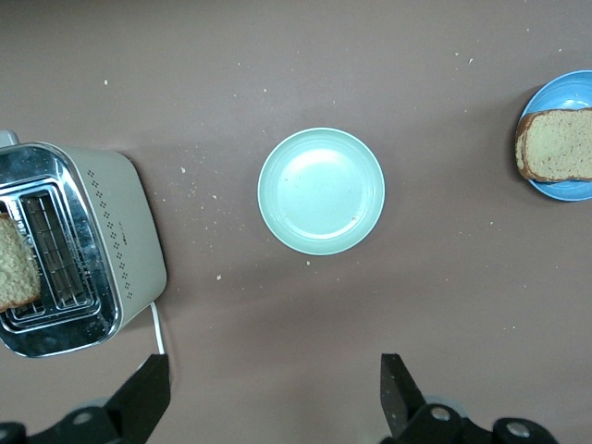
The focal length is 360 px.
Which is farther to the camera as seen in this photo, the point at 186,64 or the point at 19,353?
the point at 186,64

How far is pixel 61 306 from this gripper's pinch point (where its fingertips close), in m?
0.379

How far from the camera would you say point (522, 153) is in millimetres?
536

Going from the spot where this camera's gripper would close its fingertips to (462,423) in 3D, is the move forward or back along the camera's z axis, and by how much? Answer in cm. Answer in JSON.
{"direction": "back", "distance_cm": 6.4}

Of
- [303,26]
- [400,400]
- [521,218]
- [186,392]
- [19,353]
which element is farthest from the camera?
[186,392]

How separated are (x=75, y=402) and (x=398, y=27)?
83.3cm

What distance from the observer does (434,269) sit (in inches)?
23.71

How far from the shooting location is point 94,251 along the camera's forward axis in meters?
0.410

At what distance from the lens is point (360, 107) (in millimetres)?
563

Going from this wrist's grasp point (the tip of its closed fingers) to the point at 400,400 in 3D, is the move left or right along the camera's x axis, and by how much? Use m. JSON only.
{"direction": "right", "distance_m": 0.044}

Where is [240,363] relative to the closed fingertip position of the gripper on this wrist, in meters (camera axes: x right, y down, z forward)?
(-0.092, 0.179, 0.459)

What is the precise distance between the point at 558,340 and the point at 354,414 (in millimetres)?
381

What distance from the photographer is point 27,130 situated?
1.846 ft

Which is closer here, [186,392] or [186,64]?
[186,64]

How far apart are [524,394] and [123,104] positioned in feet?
2.766

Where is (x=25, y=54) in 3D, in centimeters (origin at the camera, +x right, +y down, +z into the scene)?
(-42.0, -26.4, 54.7)

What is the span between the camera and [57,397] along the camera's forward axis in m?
0.629

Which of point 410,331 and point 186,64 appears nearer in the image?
point 186,64

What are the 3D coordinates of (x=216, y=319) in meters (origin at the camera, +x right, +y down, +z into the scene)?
(-0.140, 0.160, 0.611)

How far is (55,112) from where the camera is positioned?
55.9cm

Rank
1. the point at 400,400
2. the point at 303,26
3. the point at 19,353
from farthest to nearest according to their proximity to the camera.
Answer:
the point at 303,26 > the point at 19,353 > the point at 400,400

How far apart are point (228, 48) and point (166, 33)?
9.7cm

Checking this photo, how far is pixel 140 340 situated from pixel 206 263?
0.601 feet

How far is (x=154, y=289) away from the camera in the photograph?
1.770 ft

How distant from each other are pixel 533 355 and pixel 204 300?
58.2 cm

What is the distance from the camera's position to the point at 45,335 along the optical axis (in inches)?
16.61

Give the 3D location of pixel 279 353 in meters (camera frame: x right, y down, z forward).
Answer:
(-0.033, 0.222, 0.621)
